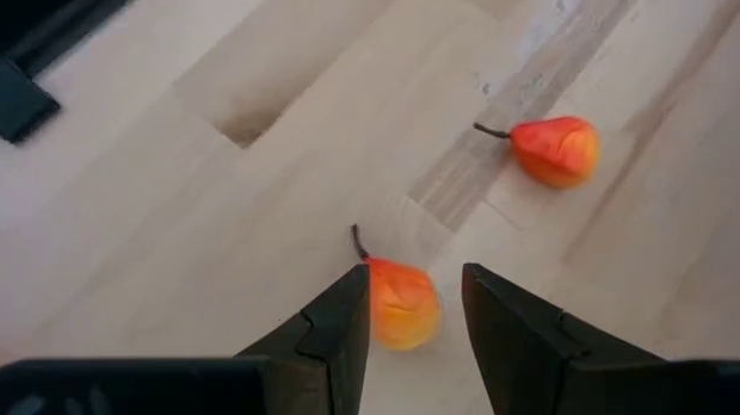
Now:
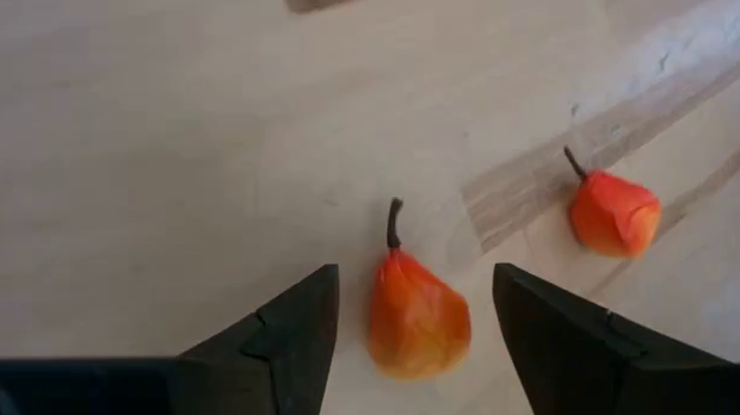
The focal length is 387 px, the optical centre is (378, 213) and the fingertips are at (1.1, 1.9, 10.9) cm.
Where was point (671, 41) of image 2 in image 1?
out of view
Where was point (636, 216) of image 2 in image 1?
[566, 144]
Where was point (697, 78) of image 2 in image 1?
[603, 1]
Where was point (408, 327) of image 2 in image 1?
[387, 309]
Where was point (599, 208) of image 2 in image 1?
[532, 154]
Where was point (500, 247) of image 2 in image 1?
[468, 221]
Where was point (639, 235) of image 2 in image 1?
[581, 157]
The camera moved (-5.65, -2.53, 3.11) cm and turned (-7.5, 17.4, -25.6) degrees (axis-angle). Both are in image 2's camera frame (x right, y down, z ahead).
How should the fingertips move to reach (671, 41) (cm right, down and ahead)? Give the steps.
Same point in image 1: out of view, so can't triangulate
Depth ≈ 18.1 cm
Right of the camera ≈ 13.9 cm
Down from the camera ≈ -8.2 cm
From the fingertips = (right, down, depth) − fingertips = (13.9, -8.2, 18.1) − (1.1, 1.9, 10.9) = (12.8, -10.1, 7.2) cm
If I closed now, would that point be between the fingertips? no
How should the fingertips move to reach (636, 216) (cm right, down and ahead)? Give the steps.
Same point in image 1: (566, 144)
Lens distortion: small
Without the rotation = (566, 144) rotated by (7.5, -17.4, 25.6) degrees = (462, 159)
Parallax in x = 462 − 636 = -174 px
Pixels from centre = 462 − 378 = 84 px
Depth = (focal length × move right − pixels from centre × move ahead) / parallax = (387 × (-5.65) − 84 × 3.11) / (-174) = (-2186.55 − 261.24) / (-174) = -2447.79 / (-174) = 14.1 cm
Right of the camera = (x − centre x) × depth / focal length = (636 − 378) × 14.1 / 387 = 9.4 cm
Down from the camera = (y − centre y) × depth / focal length = (216 − 213) × 14.1 / 387 = 0.1 cm
From the fingertips = (right, down, depth) − fingertips = (9.4, 0.1, 14.1) − (1.1, 1.9, 10.9) = (8.3, -1.8, 3.2) cm
If I closed now, would that point be between the fingertips? no
